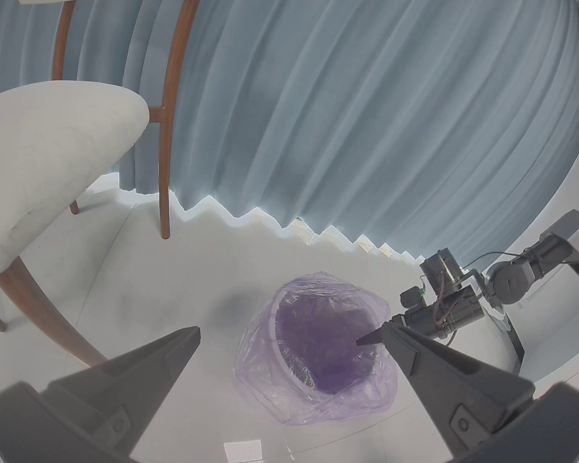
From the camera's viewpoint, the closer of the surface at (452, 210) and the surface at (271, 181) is the surface at (271, 181).
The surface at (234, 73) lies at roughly 44.2 cm from the camera.
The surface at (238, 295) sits 55.1 cm from the camera.
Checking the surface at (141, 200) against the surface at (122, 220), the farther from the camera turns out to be the surface at (141, 200).
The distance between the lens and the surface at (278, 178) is 74.1 cm.
